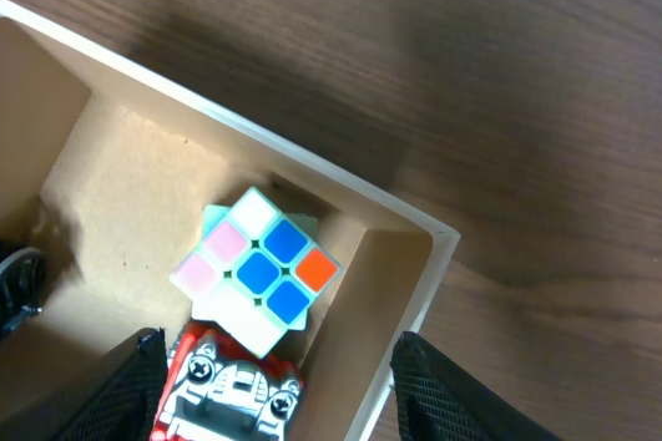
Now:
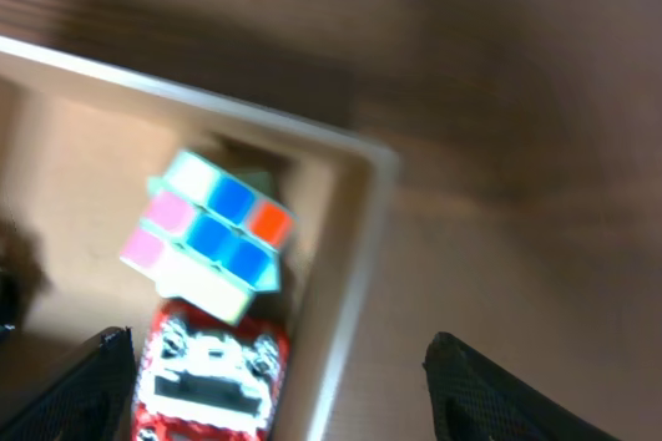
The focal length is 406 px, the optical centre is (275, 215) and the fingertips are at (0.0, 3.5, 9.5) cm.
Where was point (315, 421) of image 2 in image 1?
out of view
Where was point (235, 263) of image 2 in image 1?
[274, 300]
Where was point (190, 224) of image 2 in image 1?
[240, 256]
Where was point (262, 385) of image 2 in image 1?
[278, 422]
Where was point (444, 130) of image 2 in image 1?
[474, 209]
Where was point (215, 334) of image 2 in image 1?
[242, 364]
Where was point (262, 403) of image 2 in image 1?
[275, 438]
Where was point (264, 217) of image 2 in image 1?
[312, 263]
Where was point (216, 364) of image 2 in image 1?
[238, 394]
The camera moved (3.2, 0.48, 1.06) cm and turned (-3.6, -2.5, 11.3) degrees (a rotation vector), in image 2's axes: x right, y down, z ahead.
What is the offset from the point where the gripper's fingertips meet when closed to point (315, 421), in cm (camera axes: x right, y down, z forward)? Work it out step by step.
Match in image 1: out of view, so can't triangulate
Estimated depth ≈ 15.0 cm
Right of the camera = (x - centre x) × depth / focal length = (315 - 275) × 15.0 / 406 = 1.5 cm
Down from the camera = (y - centre y) × depth / focal length = (421 - 215) × 15.0 / 406 = 7.6 cm
From the fingertips = (right, down, depth) - fingertips = (1.5, 7.6, 15.0) - (0.0, 3.5, 9.5) = (1.5, 4.1, 5.5) cm
Between the fingers? no
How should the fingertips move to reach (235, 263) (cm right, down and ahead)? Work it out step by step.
Match in image 1: (274, 300)
Lens distortion: small
Without the rotation = (274, 300) rotated by (3.6, 2.5, -11.3) degrees = (306, 271)
Disparity in x = 306 - 235 = 71 px
Pixels from centre = 306 - 275 = 31 px
Depth = (focal length × move right - pixels from centre × move ahead) / disparity = (406 × 3.2 - 31 × 1.06) / 71 = (1299.2 - 32.86) / 71 = 1266.34 / 71 = 17.8 cm
Right of the camera = (x - centre x) × depth / focal length = (235 - 275) × 17.8 / 406 = -1.8 cm
Down from the camera = (y - centre y) × depth / focal length = (263 - 215) × 17.8 / 406 = 2.1 cm
From the fingertips = (right, down, depth) - fingertips = (-1.8, 2.1, 17.8) - (0.0, 3.5, 9.5) = (-1.8, -1.4, 8.3) cm
Between the fingers? no
